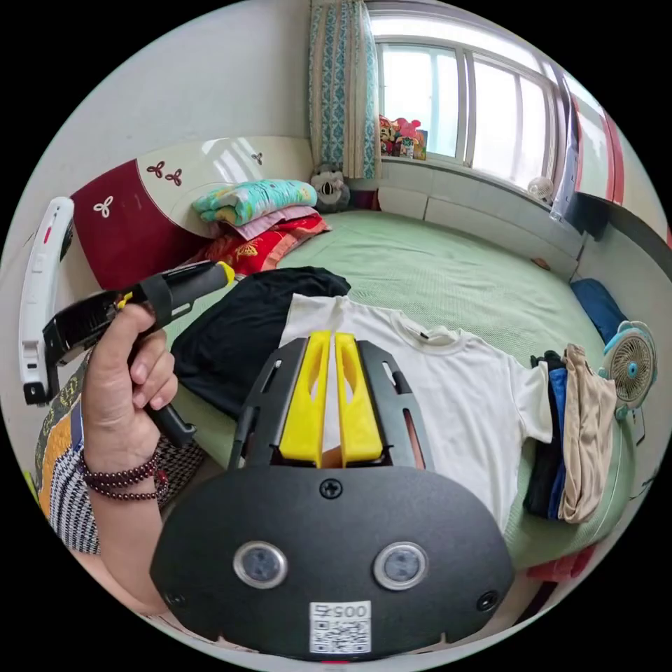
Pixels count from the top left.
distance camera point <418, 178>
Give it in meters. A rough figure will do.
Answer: 1.09 m
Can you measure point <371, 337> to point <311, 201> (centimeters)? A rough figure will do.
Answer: 88 cm
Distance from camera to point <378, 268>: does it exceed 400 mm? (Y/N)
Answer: Y
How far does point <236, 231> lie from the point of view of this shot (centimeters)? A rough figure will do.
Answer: 67 cm
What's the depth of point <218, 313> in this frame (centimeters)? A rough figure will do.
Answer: 43 cm
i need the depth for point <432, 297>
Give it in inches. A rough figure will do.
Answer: 22 in
